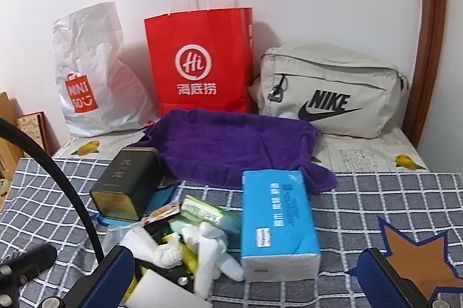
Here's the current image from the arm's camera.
1. To move the grey pouch farther from the middle of the picture, which way would it have to go, left or right?
right
2. To make the blue pack as far from the camera as the grey pouch, which way would the blue pack need to move, toward the camera or away from the camera?
away from the camera
3. Would panning the wrist camera slightly right bring the grey pouch nearer the image centre?
yes
4. When carrying the grey pouch past obstacles, does the arm need more clearance than with the blue pack?
yes
5. Claim one says the grey pouch is the smaller object; claim two says the blue pack is the smaller object. Which is right, claim one or claim two?
claim two
6. With y measured upward from the image's bottom edge, which of the white sponge block seen at (169,304) or the blue pack comes first when sorting by y descending?
the blue pack
